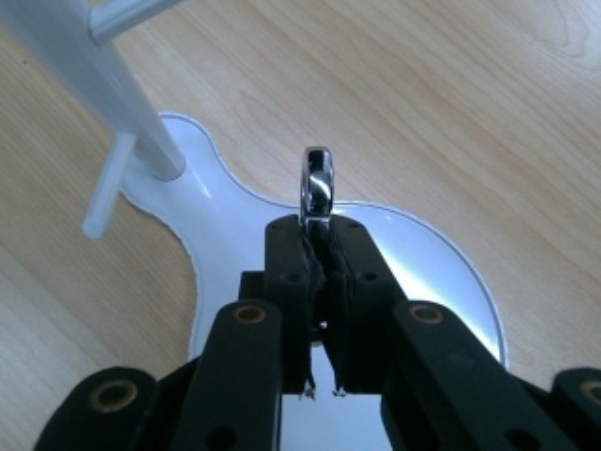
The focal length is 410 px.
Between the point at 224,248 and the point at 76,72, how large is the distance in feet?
0.418

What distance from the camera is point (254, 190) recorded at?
238 millimetres

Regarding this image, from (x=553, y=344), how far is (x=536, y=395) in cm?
21.2

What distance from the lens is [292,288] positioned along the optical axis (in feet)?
0.259

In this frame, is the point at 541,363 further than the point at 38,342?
Yes

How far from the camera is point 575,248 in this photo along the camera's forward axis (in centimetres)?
24.9

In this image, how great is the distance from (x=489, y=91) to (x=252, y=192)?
0.160 m

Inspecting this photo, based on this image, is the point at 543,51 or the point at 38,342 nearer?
the point at 38,342

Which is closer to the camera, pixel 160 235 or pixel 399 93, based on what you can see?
pixel 160 235

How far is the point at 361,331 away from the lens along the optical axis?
79mm

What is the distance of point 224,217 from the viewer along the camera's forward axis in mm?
223

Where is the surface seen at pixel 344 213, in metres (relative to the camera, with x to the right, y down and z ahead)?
(0.024, -0.007, 0.230)

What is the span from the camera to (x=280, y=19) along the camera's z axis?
0.831 feet

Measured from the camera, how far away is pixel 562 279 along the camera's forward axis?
246mm

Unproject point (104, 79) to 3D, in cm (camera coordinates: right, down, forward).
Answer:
(-5.7, -4.2, 11.5)

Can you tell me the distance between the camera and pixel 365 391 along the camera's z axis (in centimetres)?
8.1

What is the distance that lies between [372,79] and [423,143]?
50mm
